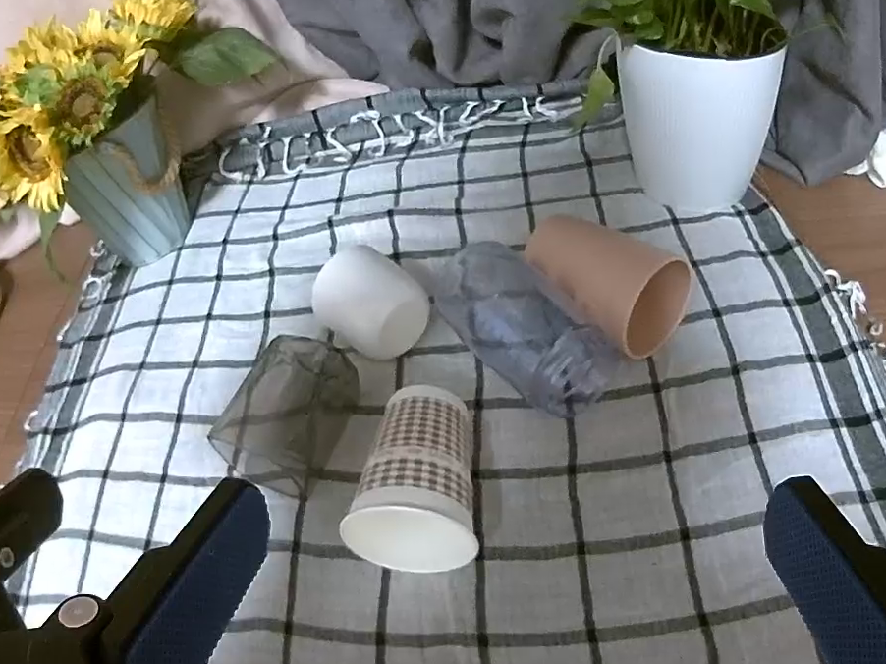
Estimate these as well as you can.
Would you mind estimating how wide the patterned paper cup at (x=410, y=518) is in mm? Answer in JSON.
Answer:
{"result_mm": 58}
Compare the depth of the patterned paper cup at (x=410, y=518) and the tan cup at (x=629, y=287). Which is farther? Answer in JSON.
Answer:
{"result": "tan cup"}
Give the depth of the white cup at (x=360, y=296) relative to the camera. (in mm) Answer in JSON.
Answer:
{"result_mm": 398}
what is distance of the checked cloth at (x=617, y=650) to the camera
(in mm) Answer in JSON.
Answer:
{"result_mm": 277}
